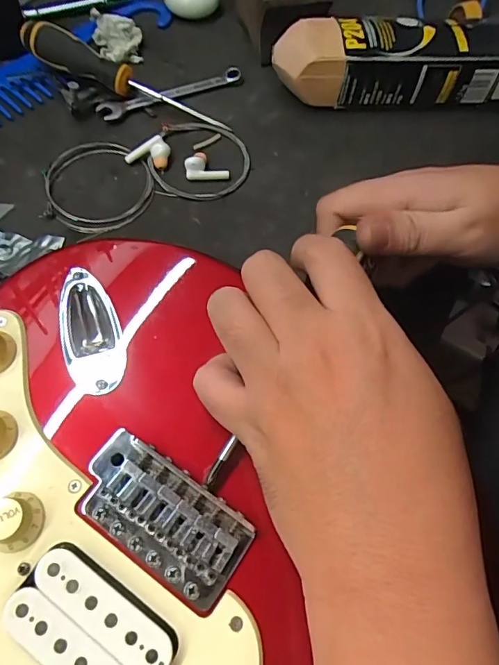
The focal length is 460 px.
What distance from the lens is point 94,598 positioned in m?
0.19

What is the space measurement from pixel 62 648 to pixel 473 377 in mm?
711

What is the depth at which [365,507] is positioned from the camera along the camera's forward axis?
0.16m

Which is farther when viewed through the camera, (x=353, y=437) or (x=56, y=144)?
(x=56, y=144)

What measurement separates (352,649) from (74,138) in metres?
0.39

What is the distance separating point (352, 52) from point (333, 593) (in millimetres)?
385

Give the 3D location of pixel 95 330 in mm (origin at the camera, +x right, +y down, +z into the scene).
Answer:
(-87, -1, 260)

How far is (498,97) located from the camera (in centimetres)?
41.0

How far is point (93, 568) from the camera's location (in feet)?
0.64

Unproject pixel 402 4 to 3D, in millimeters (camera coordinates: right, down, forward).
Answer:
(177, -379, 529)

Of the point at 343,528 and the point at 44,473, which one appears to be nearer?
the point at 343,528

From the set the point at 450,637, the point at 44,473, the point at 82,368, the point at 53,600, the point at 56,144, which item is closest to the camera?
the point at 450,637

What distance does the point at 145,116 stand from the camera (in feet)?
1.31

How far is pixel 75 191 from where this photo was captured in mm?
358

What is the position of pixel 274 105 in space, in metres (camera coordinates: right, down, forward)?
(0.023, -0.203, 0.408)

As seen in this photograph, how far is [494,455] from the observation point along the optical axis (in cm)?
27.6

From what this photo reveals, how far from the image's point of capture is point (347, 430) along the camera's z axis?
171 millimetres

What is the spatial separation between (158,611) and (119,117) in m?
0.37

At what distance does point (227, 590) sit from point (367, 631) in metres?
0.07

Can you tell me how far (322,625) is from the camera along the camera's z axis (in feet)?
0.53

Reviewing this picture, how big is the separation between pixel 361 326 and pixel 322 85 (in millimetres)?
289

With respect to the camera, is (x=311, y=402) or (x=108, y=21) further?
(x=108, y=21)

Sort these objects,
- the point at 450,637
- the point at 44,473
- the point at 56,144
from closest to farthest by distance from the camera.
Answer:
the point at 450,637, the point at 44,473, the point at 56,144
